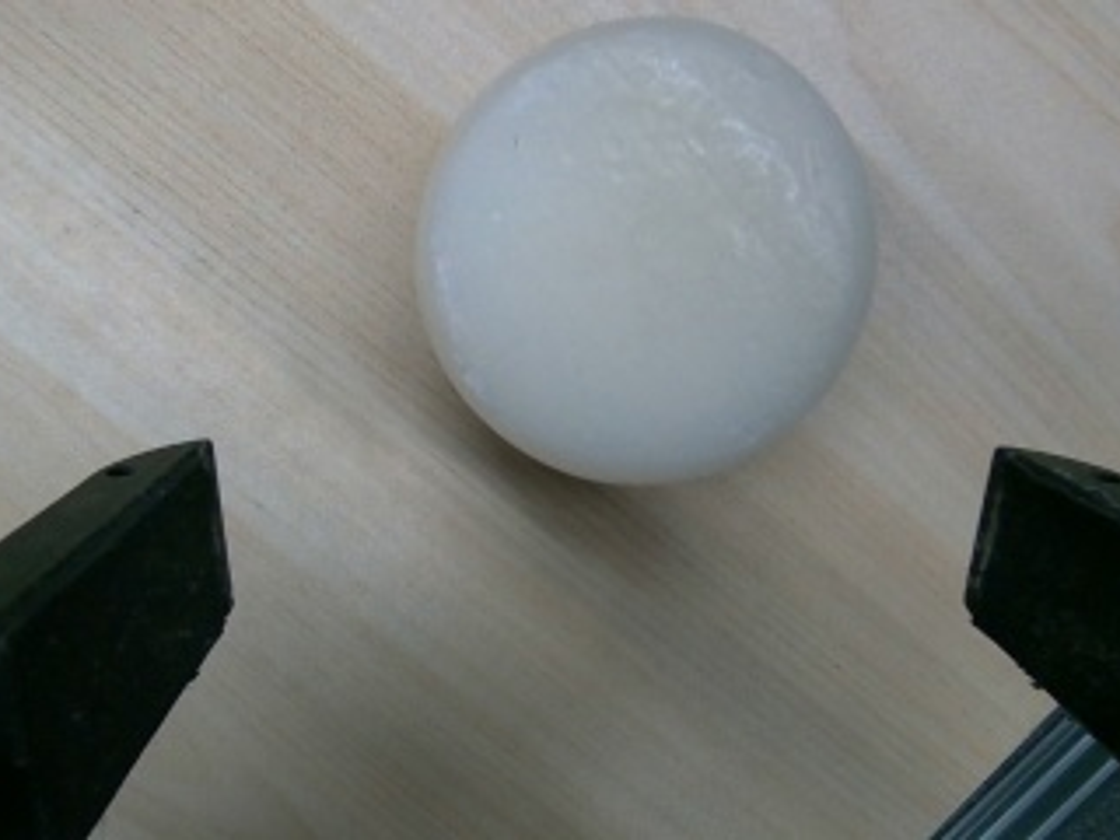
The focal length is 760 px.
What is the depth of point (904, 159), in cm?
13.7
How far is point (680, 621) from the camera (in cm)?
15.2
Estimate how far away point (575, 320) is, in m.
0.10
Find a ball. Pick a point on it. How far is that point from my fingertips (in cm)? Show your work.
Where the fingertips would meet: pixel (587, 463), depth ≈ 11.2 cm
Ball: pixel (645, 246), depth ≈ 10.4 cm
Ahead = object depth - fingertip depth = 10.4 - 11.2 = -0.8 cm
Right of the fingertips ≈ 0.7 cm
Down from the fingertips ≈ -3.0 cm
Distance = √(ahead² + right² + down²) = √((-0.8)² + 0.7² + (-3.0)²) = 3.2 cm
